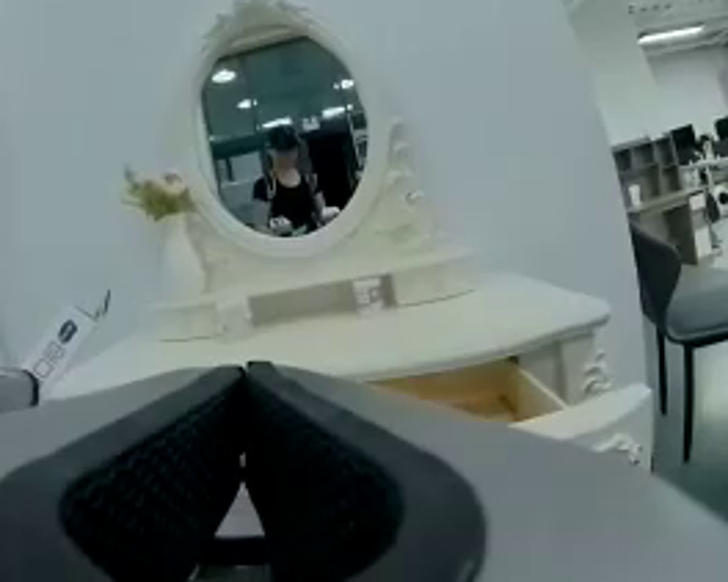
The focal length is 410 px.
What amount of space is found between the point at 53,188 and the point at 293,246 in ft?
2.33

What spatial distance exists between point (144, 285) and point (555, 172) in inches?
43.05

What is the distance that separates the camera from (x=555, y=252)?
107.2 centimetres

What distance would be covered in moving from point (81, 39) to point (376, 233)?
1009 mm

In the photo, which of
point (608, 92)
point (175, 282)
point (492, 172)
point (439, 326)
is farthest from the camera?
point (608, 92)

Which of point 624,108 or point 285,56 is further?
point 624,108

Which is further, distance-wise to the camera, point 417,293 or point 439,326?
point 417,293

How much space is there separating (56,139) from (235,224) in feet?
1.98

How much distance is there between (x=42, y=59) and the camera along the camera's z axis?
0.85m

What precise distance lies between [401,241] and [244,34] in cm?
66.4

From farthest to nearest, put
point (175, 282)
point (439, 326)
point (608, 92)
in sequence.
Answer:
point (608, 92), point (175, 282), point (439, 326)

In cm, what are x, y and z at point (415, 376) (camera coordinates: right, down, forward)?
(7.8, 12.9, 67.0)

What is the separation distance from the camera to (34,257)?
0.96m

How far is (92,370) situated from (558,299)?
87.8cm

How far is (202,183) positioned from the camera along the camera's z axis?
95.2cm

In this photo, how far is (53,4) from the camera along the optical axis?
2.691 ft

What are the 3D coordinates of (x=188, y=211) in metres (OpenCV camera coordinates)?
(-0.415, -0.179, 0.927)

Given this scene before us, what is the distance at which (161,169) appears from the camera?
94.0 centimetres

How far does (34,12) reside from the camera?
0.82 metres

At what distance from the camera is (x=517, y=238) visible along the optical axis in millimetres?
1054

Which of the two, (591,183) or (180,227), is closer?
(180,227)

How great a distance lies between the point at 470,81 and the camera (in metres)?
0.98

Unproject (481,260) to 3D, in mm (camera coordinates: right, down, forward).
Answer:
(285, -67, 1050)
